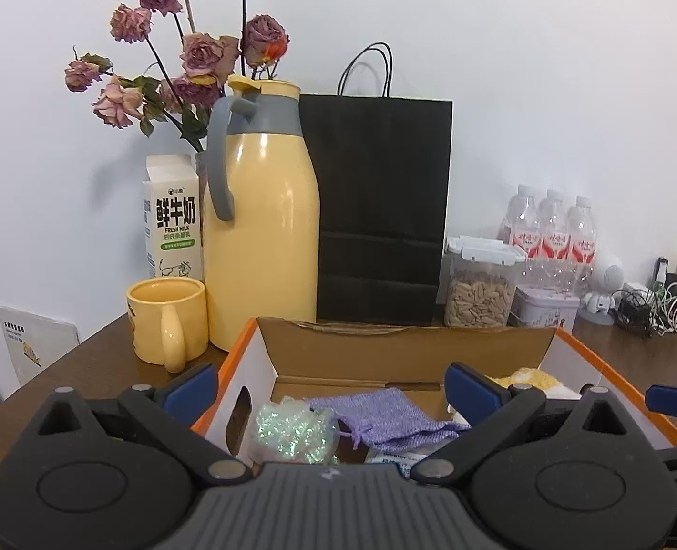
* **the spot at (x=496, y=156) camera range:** 0.55 m
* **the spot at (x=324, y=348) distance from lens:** 0.34 m
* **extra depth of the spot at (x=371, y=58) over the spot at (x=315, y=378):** 0.17 m
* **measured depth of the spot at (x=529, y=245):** 0.53 m
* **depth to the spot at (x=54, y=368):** 0.31 m
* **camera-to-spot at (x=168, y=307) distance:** 0.33 m
